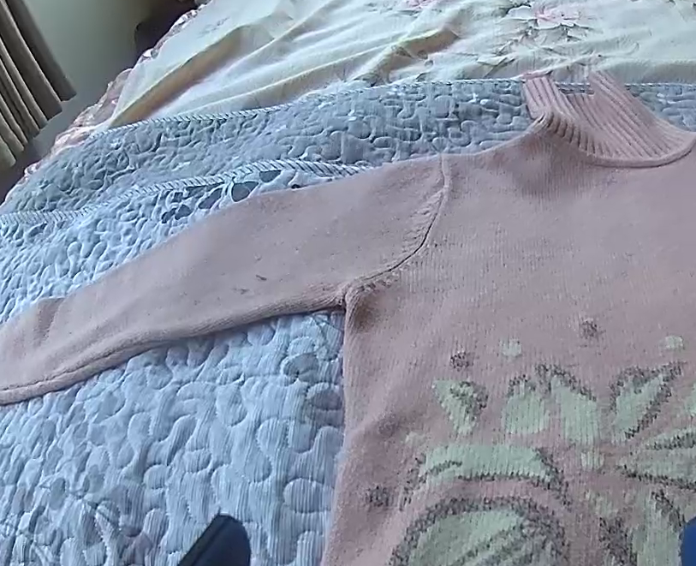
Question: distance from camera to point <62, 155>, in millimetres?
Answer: I'd say 666 mm.

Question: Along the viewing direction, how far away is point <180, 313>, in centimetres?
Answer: Point <180, 313> sits about 39.7 cm away.

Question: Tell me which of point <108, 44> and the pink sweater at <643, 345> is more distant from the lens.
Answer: Point <108, 44>, by depth.

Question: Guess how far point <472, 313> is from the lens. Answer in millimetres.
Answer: Close to 336 mm.

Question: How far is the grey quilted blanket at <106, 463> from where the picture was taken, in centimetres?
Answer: It's about 31.0 cm away.

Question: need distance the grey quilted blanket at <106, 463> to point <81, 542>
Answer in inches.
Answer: 2.2 in

